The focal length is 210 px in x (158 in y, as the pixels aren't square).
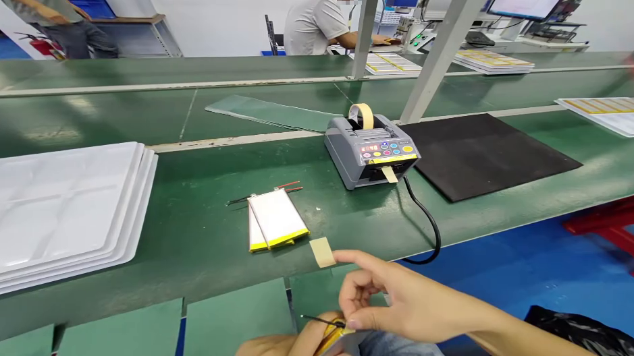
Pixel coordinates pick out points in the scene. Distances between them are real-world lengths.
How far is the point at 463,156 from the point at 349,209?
1.154ft

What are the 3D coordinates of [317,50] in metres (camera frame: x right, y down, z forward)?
(0.000, -1.009, 1.178)

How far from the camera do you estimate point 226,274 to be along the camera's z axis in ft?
1.082

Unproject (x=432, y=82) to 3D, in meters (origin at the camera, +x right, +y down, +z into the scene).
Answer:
(0.280, -0.307, 0.468)

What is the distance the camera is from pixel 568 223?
1.342 metres

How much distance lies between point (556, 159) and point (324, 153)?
2.020ft

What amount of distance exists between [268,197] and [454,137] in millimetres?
538

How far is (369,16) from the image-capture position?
0.631 metres

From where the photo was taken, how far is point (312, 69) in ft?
4.239

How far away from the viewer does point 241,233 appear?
0.372 meters

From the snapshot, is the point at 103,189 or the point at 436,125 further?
the point at 436,125

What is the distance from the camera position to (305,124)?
2.017 ft

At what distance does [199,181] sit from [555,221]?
2.096 m

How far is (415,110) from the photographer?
559 millimetres

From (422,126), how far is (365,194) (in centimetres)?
36.2

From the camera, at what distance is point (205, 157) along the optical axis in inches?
19.69

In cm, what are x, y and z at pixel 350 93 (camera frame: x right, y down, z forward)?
(15.3, -51.5, 91.6)

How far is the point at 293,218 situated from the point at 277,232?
37 mm

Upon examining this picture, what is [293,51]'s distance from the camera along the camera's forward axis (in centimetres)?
122.3
